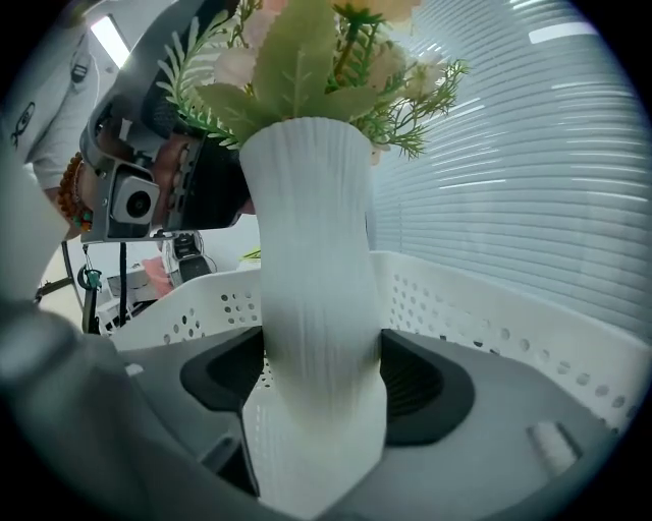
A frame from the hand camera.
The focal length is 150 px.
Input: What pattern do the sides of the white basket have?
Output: Rows of small round holes
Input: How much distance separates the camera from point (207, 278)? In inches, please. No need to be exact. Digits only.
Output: 6
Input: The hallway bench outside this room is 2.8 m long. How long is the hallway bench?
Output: The hallway bench is 2.8 m long.
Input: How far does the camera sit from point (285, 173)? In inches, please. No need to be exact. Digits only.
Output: 3
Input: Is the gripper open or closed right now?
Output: The gripper is partly open, with its jaws on either side of the white vase.
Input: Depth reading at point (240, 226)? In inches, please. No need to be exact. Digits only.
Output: 84
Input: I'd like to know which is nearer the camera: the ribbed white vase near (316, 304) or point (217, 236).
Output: ribbed white vase near (316, 304)
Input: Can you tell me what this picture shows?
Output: A gripper with black fingers holds a white vase of artificial-looking flowers over a white perforated basket, with window blinds and another hand-held device with a camera in the background.
